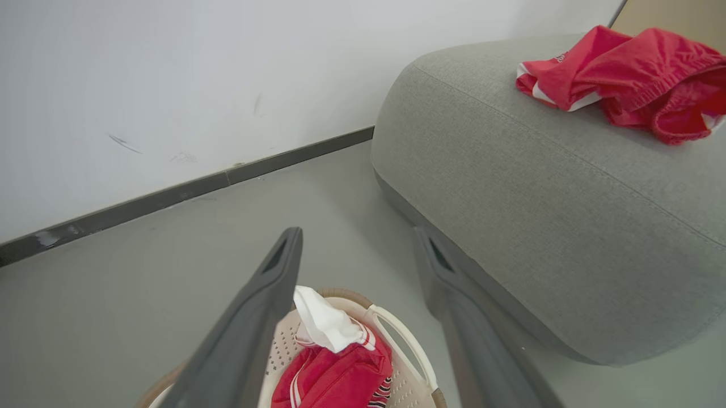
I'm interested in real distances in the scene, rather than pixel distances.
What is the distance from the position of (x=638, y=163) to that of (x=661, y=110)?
0.210 feet

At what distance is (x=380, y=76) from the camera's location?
0.803 m

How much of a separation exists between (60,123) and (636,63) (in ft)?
2.670

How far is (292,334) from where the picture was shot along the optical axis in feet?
1.270

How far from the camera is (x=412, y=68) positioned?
50.4cm

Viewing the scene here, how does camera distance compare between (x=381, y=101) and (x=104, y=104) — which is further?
(x=381, y=101)

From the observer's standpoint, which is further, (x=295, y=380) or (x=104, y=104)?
(x=104, y=104)

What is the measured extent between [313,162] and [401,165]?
334 mm

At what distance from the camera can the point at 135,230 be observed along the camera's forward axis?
58.6 centimetres

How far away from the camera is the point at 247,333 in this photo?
6.2 centimetres

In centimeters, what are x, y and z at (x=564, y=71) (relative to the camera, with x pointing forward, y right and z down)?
(32.6, 24.3, -15.2)

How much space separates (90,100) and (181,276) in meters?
0.347

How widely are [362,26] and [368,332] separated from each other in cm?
67.0

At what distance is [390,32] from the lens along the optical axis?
727 mm

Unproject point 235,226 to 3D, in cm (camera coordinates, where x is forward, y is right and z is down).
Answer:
(62.2, -28.4, 6.5)

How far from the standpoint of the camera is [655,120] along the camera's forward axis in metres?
0.302

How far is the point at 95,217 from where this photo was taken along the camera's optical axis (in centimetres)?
56.4

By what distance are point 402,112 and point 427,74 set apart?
77 millimetres

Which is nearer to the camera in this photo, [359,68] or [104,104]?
[104,104]

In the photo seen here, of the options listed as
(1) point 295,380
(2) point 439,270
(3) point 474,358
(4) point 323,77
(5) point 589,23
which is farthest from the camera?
(5) point 589,23

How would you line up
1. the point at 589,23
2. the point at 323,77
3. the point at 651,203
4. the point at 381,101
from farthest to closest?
the point at 589,23, the point at 381,101, the point at 323,77, the point at 651,203

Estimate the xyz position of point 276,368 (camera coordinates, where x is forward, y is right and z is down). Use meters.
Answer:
(0.412, -0.129, 0.257)

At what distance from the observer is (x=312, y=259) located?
58.5 centimetres
